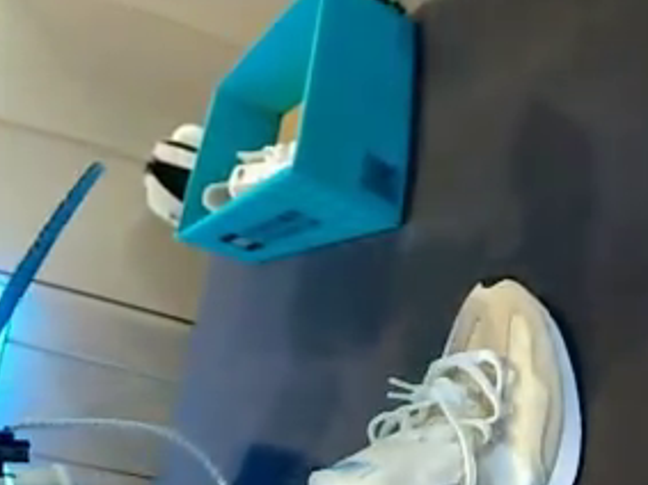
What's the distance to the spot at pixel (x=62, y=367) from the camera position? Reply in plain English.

171.4 cm or so.

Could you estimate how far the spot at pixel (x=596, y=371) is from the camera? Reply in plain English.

The camera is 28.5 cm from the spot at pixel (x=596, y=371).

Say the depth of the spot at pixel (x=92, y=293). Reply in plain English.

That's 185.3 cm.

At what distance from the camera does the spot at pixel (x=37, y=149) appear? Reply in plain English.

Somewhere near 177.6 cm.

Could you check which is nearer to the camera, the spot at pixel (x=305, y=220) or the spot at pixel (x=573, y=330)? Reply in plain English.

The spot at pixel (x=573, y=330).

